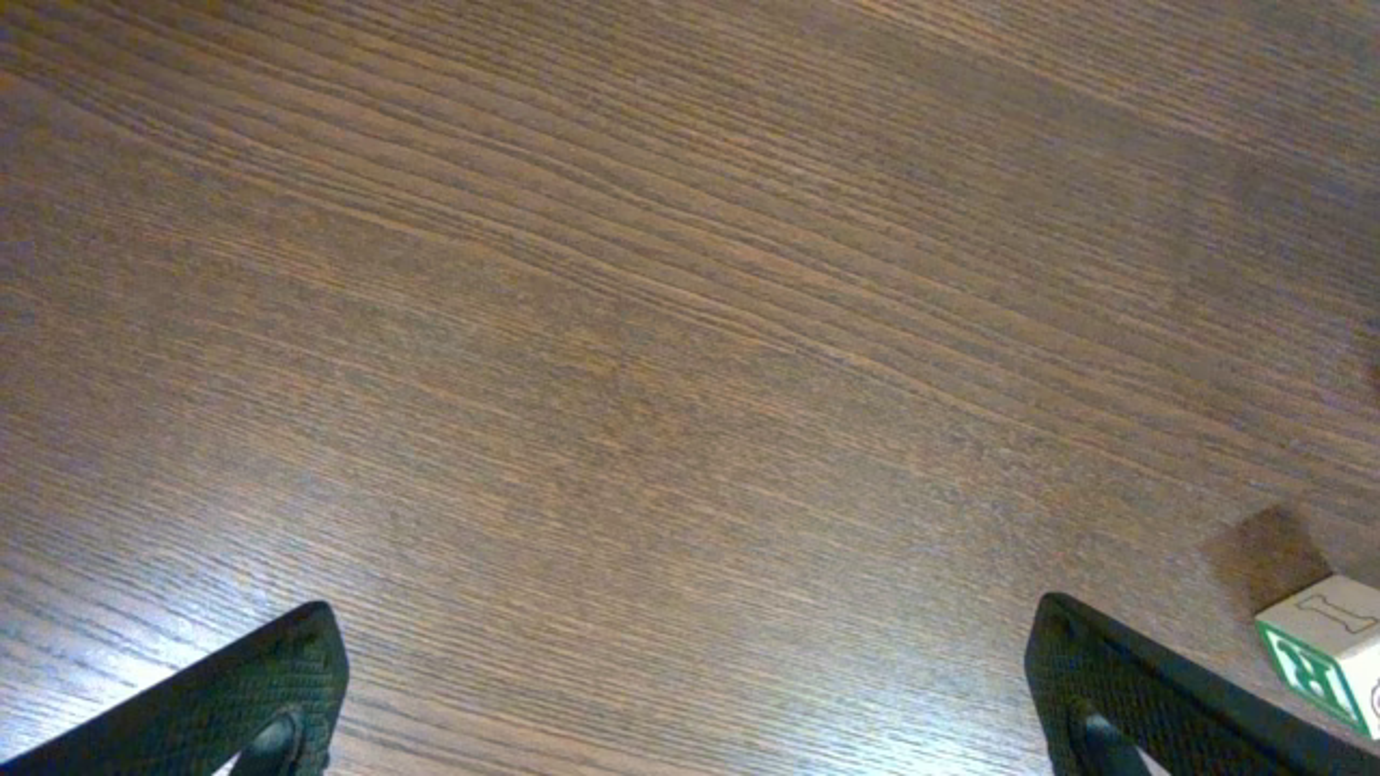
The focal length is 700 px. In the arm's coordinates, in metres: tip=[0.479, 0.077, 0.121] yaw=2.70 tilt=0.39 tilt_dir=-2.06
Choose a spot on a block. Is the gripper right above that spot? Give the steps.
Block: pixel (1320, 628)
Where the gripper would land: (681, 469)
Error right in the image ≈ 0.196 m
Error up in the image ≈ -0.045 m
Image right, in the arm's axes = (cos(yaw), sin(yaw)) = (cos(2.70), sin(2.70)) = (-0.904, 0.427)
Image up, in the arm's axes = (-sin(yaw), cos(yaw)) = (-0.427, -0.904)
Move = error right × image right + error up × image up = 0.196 × (-0.904, 0.427) + (-0.045) × (-0.427, -0.904) = (-0.158, 0.124) m
Goal = tip + move = (0.479, 0.077) + (-0.158, 0.124) = (0.321, 0.201) m
Length of the move = √((-0.158)² + 0.124²) = 0.201 m
Lined up (within 0.02 m)? 0.201 ≥ 0.02, so no
